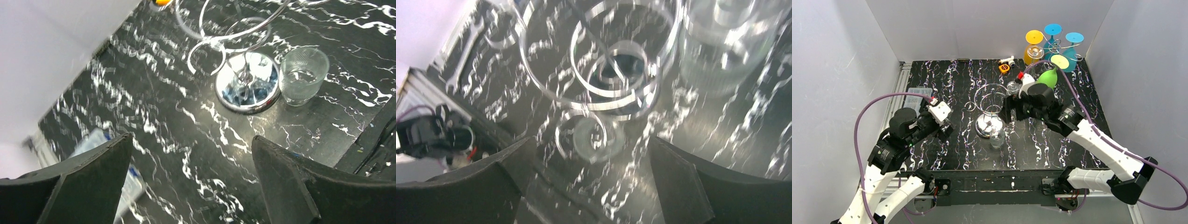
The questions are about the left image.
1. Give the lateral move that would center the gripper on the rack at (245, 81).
4.5 inches right.
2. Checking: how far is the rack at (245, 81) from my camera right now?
About 17.5 inches.
